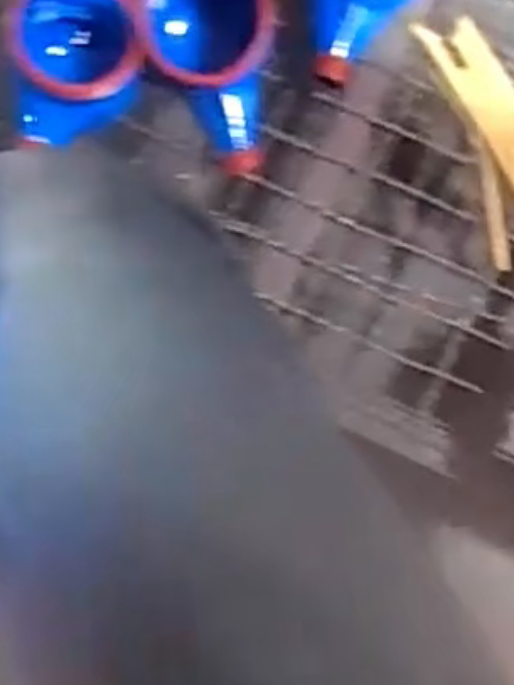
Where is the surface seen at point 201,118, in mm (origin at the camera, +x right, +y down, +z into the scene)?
(-36, -143, 653)

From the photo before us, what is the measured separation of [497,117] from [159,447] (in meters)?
0.413

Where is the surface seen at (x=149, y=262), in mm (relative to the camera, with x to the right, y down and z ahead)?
(-39, -28, 360)

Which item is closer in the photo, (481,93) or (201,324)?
(201,324)

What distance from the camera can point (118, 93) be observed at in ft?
2.086

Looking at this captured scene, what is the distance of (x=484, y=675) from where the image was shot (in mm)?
387

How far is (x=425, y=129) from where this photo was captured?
0.685m

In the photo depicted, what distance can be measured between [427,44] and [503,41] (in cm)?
6.6

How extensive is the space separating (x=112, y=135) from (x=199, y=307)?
0.356 m

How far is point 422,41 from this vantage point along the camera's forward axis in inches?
26.71

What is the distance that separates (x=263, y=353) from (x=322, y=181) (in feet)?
1.093

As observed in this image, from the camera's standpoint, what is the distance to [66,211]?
0.349m

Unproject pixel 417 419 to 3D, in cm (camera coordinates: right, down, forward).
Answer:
(10.5, 5.1, 65.0)

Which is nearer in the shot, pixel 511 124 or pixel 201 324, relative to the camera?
pixel 201 324

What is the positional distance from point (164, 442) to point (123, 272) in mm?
64

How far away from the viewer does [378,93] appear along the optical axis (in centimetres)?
68.7

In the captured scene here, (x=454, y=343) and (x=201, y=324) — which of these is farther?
(x=454, y=343)

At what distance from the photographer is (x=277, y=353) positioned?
1.248 feet

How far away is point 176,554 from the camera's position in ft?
1.206

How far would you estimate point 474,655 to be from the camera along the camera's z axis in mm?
388

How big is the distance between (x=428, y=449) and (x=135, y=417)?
32.6 cm
